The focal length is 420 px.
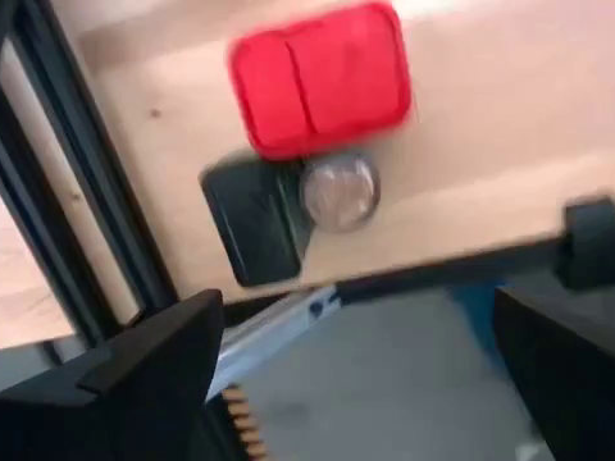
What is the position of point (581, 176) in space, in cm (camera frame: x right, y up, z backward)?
(15.3, 3.1, -22.9)

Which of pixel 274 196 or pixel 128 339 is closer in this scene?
pixel 128 339

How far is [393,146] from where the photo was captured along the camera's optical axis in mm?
239

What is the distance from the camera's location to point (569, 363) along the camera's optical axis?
7.3 cm

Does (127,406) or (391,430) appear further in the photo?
(391,430)

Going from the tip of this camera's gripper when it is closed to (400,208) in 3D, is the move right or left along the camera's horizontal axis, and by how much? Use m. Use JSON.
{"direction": "right", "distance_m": 0.045}

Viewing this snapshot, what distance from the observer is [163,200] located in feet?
0.90

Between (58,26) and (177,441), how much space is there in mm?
255

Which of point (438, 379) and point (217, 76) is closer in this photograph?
point (217, 76)

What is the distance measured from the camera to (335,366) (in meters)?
0.30

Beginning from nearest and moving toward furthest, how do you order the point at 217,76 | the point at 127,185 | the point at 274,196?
the point at 274,196 < the point at 217,76 < the point at 127,185

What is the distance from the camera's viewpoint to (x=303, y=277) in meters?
0.28

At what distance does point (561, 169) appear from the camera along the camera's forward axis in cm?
22.9

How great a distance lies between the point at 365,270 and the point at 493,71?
0.14 metres

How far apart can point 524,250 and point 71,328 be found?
326 mm

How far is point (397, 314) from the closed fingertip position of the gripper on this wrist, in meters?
0.18

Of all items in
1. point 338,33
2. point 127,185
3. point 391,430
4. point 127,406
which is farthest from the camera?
point 391,430

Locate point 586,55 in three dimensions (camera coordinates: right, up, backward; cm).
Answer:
(14.2, 8.9, -20.8)

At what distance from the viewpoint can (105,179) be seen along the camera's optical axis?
25.5cm

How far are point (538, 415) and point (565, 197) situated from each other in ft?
0.62

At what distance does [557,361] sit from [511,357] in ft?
0.06

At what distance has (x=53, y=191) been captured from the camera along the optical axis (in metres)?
0.28

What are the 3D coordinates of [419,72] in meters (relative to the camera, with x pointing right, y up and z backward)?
(0.060, 0.085, -0.223)

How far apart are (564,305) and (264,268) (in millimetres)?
194

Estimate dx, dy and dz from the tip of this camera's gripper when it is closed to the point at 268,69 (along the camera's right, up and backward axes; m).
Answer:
(-0.027, 0.081, -0.050)

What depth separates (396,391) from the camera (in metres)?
0.30

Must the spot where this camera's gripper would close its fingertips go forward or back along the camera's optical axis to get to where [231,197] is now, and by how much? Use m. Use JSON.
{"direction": "forward", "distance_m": 0.074}
